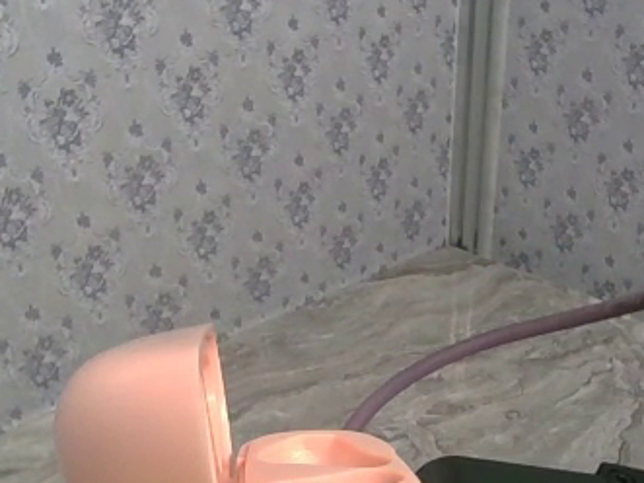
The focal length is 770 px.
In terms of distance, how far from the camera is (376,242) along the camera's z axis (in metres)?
0.89

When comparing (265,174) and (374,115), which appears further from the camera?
(374,115)

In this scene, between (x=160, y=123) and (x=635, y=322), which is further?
(x=635, y=322)

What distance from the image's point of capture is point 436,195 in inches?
37.10

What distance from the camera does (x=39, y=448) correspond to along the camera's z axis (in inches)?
23.07

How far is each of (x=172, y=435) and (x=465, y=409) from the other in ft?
1.90

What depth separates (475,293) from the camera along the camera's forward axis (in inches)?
32.18

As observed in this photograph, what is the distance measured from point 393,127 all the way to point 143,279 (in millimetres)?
334

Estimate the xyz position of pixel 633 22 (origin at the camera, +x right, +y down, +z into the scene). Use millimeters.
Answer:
(305, -213, 768)

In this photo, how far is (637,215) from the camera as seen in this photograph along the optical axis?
81.4 cm

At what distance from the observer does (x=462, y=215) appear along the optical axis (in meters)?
0.96

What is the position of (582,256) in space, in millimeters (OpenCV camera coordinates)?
(299, 18, 877)

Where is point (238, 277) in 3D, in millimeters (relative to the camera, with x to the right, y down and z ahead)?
(-83, 37, 765)

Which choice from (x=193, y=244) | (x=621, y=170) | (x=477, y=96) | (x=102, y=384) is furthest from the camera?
(x=477, y=96)

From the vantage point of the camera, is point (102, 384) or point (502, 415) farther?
point (502, 415)

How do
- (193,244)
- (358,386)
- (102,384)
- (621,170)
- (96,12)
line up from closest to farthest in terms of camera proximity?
(102,384) < (96,12) < (358,386) < (193,244) < (621,170)

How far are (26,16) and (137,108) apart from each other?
0.363ft

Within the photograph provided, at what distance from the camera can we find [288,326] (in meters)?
0.76

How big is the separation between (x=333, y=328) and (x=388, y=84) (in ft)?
0.89

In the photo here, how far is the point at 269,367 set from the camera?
68.9 cm

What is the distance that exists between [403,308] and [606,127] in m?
0.29

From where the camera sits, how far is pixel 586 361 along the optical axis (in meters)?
0.68

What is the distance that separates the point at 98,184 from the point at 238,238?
0.16 metres
